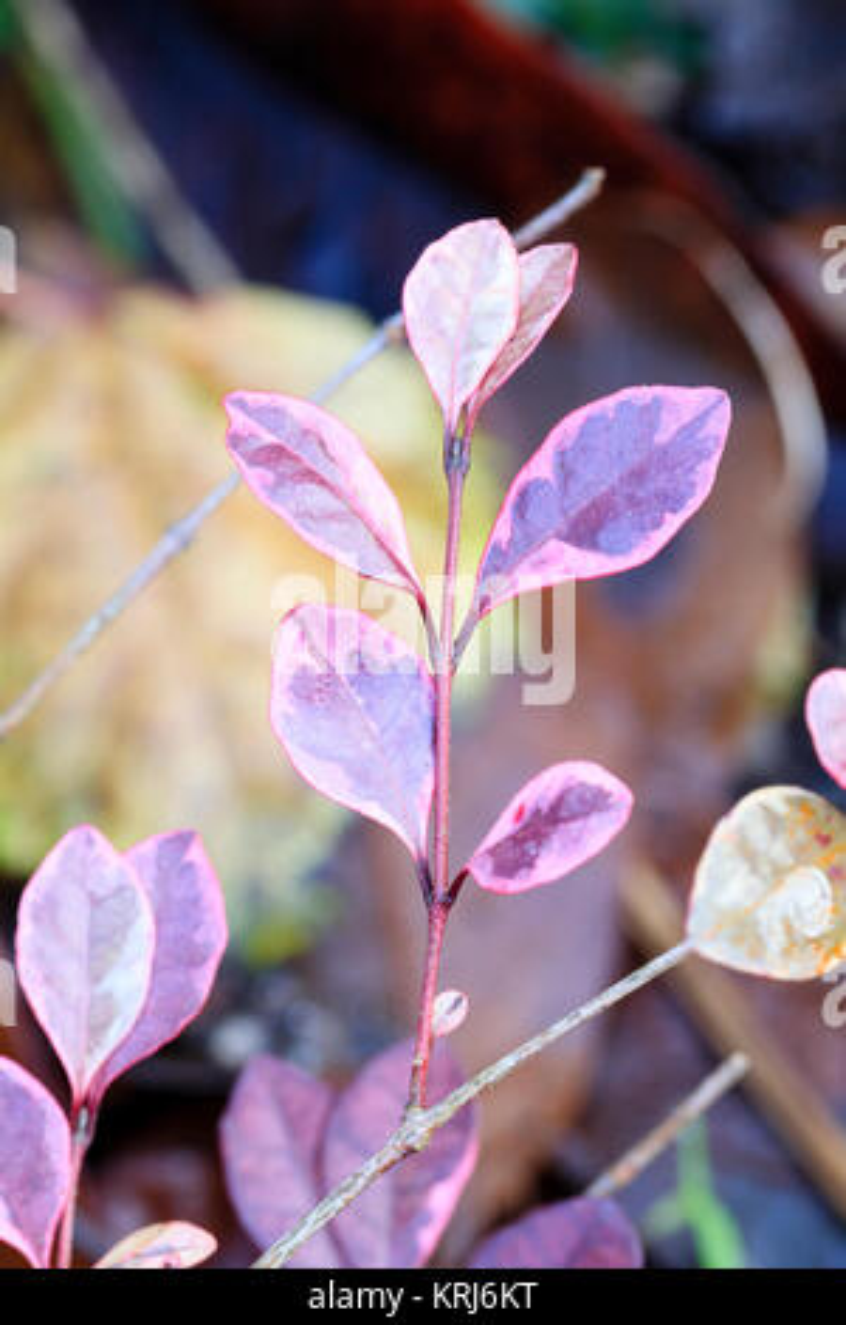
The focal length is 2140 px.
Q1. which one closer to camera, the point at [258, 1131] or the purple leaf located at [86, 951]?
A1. the purple leaf located at [86, 951]

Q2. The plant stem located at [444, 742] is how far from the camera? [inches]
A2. 7.6 in

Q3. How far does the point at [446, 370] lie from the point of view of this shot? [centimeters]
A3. 19.0 cm

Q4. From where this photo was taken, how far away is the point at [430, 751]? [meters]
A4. 0.195 m

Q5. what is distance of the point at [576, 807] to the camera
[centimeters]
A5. 19.2 cm

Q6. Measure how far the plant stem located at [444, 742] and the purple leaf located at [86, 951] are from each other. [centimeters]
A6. 4.0 cm

